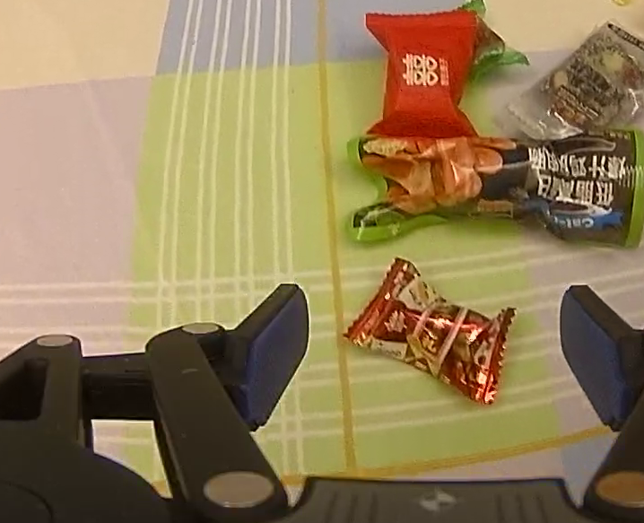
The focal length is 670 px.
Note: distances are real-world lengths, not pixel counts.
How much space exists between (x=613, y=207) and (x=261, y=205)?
5.31 inches

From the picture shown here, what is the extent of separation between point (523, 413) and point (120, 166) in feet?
0.607

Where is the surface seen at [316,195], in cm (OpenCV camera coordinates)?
(-0.2, -2.6, 26.5)

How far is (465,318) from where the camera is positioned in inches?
8.89

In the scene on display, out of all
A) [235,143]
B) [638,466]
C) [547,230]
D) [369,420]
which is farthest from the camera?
[235,143]

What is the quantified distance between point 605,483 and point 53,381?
0.234ft

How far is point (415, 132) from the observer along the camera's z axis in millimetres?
258

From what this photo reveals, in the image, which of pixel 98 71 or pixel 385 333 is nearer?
pixel 385 333

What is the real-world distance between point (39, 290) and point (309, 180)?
0.118 meters

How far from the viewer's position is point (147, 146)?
27.6cm

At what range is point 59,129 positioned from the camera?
280 mm

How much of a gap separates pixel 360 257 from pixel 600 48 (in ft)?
0.465

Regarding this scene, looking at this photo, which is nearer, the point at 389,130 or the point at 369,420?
the point at 369,420

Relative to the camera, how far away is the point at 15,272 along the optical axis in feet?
0.827

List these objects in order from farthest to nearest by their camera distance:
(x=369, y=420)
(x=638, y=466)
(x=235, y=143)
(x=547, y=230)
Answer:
(x=235, y=143) → (x=547, y=230) → (x=369, y=420) → (x=638, y=466)

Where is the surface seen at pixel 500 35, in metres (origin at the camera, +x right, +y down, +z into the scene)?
(0.084, -0.107, 0.298)

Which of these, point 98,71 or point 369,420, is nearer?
point 369,420

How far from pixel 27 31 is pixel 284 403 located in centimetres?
22.3

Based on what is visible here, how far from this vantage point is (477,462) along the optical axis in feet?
0.720

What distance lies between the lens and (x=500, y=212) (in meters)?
0.240

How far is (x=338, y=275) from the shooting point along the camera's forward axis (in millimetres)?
250

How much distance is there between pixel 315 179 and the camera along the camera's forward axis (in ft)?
0.876

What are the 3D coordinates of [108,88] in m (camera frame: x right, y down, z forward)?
(-0.099, -0.075, 0.289)
